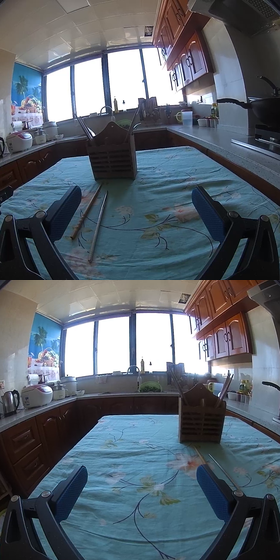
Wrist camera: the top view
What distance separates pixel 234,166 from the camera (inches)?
About 13.6 in.
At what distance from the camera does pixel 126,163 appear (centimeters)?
Around 39.7 cm.
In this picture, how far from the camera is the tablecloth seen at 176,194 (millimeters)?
Maybe 290 mm.
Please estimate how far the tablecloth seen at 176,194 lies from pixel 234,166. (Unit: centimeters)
Around 23.6 cm, point to point.
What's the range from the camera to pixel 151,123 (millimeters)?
Looks like 1865 mm.
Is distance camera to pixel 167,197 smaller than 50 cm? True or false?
True
